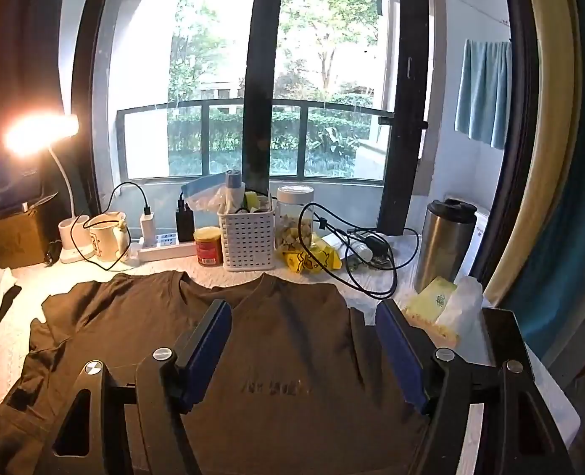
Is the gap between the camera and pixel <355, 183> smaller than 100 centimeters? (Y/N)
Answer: Y
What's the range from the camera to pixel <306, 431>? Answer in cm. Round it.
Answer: Approximately 20 centimeters
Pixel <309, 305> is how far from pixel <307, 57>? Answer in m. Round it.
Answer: Approximately 0.51 meters
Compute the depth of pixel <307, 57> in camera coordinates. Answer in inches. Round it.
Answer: Approximately 19 inches
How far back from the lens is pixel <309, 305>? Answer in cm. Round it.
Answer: Approximately 37 centimeters
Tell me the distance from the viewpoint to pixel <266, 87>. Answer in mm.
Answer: Approximately 490 millimeters
